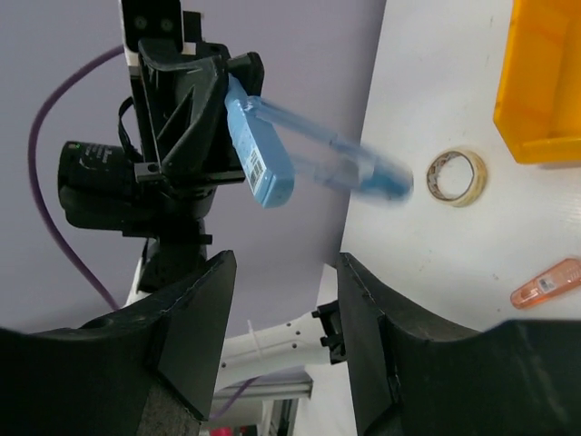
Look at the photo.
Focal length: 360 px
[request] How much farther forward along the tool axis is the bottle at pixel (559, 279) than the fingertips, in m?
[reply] 0.105 metres.
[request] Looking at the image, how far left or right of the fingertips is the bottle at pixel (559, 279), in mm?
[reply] 276 millimetres to the right.
